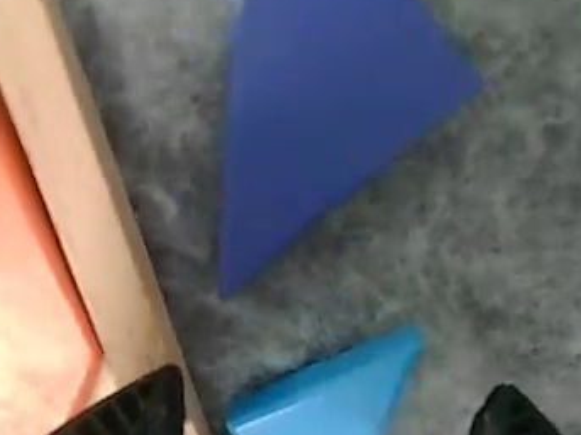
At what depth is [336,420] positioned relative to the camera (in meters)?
0.124

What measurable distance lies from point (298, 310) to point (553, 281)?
0.040 m

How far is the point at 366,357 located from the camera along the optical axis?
12.4cm

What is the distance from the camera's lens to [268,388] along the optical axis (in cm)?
12.9

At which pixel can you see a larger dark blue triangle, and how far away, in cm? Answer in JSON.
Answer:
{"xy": [327, 121], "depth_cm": 10.9}

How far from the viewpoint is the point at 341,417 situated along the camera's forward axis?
0.406ft

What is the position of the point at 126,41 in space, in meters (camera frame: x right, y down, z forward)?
(-0.025, -0.026, 0.115)

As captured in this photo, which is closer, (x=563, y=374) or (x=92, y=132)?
(x=92, y=132)

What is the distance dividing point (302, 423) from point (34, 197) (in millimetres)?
55

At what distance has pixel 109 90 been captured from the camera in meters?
0.117

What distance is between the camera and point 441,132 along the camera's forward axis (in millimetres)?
119

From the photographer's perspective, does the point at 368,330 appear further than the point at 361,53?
Yes

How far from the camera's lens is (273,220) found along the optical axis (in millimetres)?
113

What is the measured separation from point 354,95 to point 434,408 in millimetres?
57

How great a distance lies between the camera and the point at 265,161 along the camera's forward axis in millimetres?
111

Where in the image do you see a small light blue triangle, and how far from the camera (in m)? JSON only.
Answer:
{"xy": [327, 434], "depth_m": 0.124}

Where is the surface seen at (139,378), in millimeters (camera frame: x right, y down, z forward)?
(-23, 25, 115)

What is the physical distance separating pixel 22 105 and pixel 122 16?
2.0 centimetres
